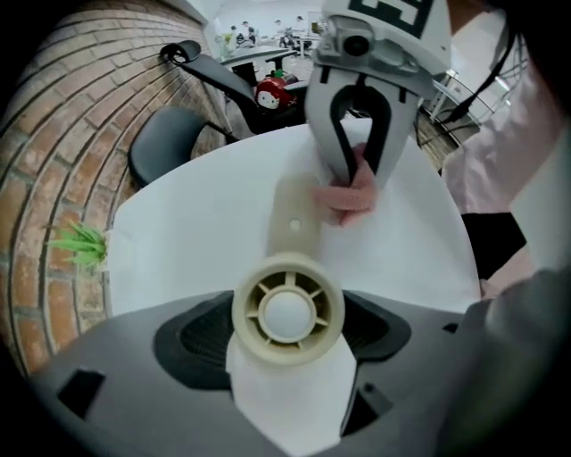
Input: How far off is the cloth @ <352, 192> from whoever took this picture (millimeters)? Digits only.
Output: 92
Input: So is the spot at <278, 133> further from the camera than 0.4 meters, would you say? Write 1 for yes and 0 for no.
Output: 0
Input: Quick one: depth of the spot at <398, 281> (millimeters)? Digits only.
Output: 106
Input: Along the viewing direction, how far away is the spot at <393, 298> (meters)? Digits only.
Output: 0.102
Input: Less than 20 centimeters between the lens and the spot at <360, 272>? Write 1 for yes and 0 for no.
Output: 1
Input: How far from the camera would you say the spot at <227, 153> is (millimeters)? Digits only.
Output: 167
